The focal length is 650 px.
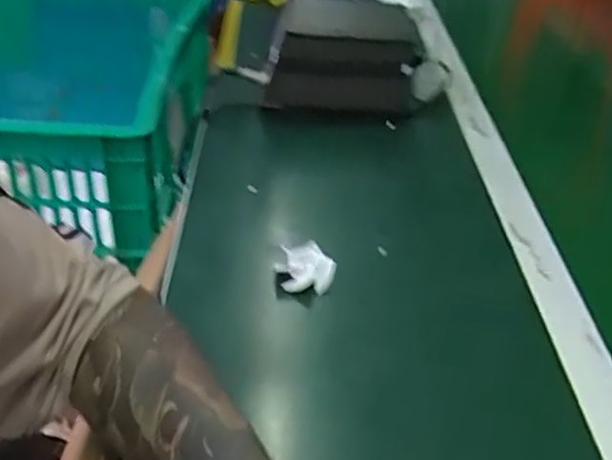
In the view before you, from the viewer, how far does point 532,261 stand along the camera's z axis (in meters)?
0.57

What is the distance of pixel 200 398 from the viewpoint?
1.067 feet

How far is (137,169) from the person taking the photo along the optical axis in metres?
0.63

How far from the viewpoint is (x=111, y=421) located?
35.0 centimetres

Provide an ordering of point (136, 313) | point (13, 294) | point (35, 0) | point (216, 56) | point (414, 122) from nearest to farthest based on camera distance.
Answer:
point (13, 294), point (136, 313), point (414, 122), point (35, 0), point (216, 56)

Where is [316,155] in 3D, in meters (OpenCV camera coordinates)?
(0.014, -0.092, 0.803)

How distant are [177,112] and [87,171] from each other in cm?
23.8

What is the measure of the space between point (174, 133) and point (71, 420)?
0.40 m

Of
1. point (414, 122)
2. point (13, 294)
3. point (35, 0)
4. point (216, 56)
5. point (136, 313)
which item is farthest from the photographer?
point (216, 56)

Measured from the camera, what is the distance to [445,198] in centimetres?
76.4

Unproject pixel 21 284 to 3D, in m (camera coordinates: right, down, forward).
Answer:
(-0.149, 0.029, 0.341)

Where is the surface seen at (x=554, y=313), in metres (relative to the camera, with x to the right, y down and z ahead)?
(0.213, 0.072, 0.559)

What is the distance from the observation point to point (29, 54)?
80.2 cm

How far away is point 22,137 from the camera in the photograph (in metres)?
0.62

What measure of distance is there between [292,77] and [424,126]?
0.16 m

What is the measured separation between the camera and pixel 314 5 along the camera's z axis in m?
0.71

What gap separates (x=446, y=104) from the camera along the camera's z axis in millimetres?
744

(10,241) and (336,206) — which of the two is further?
(336,206)

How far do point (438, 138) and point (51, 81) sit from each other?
0.48m

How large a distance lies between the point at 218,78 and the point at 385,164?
23.0 centimetres

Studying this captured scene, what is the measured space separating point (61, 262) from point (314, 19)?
0.47m

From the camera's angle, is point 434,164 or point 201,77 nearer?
point 434,164

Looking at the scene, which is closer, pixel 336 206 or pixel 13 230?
pixel 13 230
